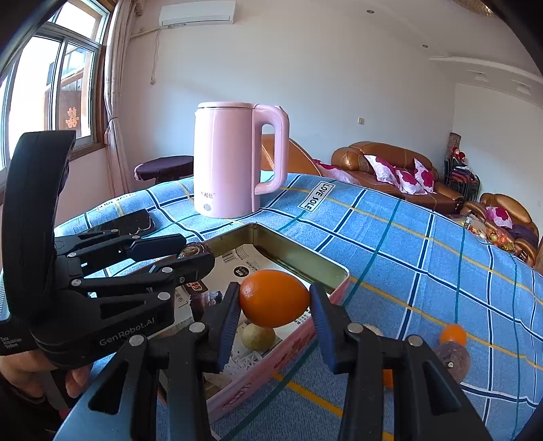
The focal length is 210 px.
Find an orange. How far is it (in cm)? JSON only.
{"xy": [275, 299], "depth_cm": 10.4}
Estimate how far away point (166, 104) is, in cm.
163.6
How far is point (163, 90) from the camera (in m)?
1.545
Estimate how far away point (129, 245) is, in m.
0.143
